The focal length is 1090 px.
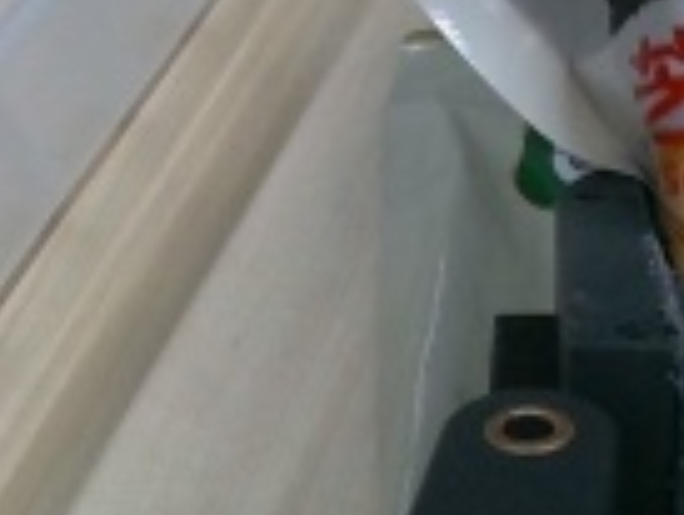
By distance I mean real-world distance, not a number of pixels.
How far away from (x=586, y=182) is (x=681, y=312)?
2.3 centimetres

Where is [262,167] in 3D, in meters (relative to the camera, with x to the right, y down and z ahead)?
(-0.014, -0.017, 0.214)

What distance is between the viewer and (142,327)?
20.0cm

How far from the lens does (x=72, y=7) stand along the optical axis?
184mm

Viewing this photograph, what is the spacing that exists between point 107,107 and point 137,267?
0.030 meters

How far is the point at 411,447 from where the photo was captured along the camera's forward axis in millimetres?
165

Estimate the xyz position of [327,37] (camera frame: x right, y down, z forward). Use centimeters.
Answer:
(-0.2, -4.6, 22.9)

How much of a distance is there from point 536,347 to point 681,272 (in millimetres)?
14

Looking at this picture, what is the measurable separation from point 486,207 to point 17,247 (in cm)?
7.9

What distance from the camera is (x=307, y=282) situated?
200 millimetres

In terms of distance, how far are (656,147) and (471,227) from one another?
0.314 feet

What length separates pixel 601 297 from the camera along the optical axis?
0.267ft

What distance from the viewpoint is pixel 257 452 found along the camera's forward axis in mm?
186

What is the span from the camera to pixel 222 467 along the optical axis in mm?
186

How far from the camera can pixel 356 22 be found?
0.756ft

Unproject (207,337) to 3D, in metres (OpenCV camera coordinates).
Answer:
(-0.022, 0.014, 0.198)

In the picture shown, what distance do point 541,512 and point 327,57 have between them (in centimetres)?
17.4

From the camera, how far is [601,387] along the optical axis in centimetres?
7.7
